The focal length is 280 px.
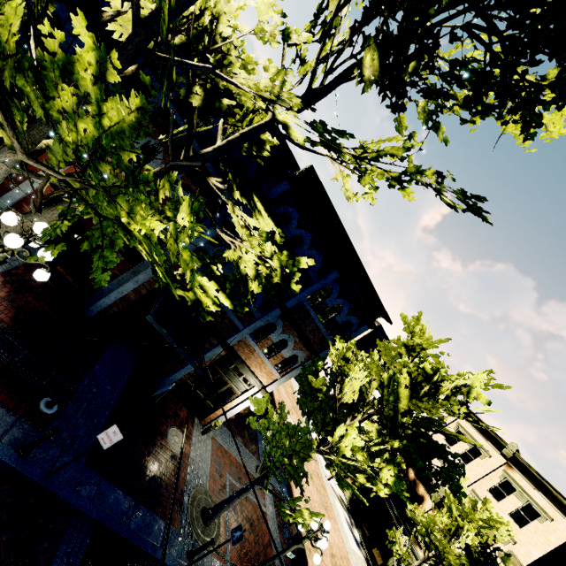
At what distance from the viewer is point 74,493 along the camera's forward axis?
21.5 ft

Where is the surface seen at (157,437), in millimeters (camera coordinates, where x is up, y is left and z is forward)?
(-5449, 4418, 9992)

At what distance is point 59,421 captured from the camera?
7199 mm

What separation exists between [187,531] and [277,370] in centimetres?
605

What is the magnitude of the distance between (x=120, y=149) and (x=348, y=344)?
7429 mm

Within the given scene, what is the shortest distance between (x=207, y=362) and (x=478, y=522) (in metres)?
19.6

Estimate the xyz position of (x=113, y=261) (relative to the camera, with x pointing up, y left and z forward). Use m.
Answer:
(0.28, 2.16, 3.62)

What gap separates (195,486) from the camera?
1020cm

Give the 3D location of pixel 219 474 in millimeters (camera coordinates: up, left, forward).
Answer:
(-8108, 2678, 11984)

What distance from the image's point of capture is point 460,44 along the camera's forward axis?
754 centimetres

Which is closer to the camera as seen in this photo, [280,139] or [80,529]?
[80,529]

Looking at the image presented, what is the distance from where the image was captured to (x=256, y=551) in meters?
11.3

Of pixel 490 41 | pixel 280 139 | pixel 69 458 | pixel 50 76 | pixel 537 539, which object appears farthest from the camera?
pixel 537 539

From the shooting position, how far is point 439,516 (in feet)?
61.3

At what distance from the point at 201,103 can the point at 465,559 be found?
1137 inches

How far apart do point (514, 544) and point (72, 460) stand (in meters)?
28.5

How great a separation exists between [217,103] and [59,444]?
342 inches

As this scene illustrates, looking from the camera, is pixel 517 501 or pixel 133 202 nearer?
pixel 133 202

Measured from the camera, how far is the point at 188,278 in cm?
394

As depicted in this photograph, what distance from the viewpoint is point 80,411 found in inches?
310

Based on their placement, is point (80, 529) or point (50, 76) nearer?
point (50, 76)

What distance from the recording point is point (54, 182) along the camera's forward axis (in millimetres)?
5457

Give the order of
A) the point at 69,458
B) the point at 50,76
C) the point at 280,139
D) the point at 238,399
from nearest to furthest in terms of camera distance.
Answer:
the point at 50,76, the point at 69,458, the point at 280,139, the point at 238,399
